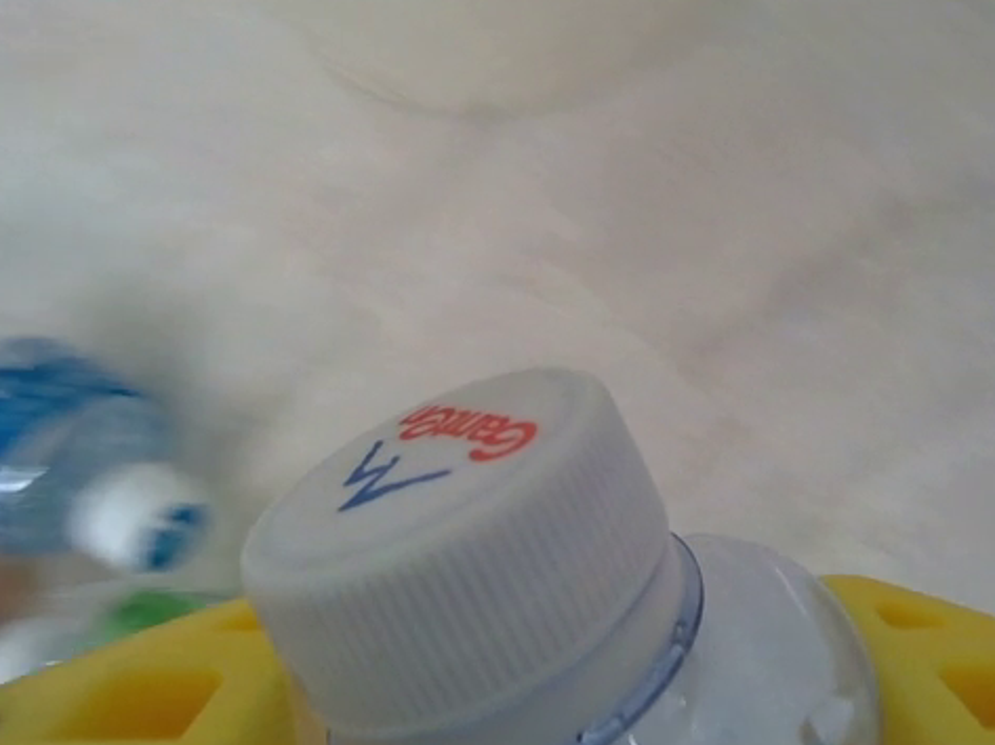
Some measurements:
In reality, the white cap near <139, 516> is 3.8 cm wide.
Measured from the camera, the closer of the white cap near <139, 516> and the bottle near <476, 590> is the bottle.
